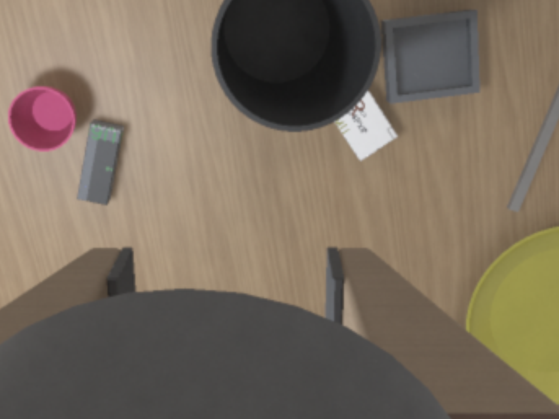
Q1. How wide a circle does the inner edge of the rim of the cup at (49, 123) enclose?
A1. 45 mm.

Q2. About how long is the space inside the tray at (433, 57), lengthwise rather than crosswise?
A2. 61 mm.

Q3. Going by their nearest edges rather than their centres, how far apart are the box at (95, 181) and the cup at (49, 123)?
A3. 11 mm.

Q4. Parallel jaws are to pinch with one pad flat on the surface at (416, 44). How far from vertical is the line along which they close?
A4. 0 deg.

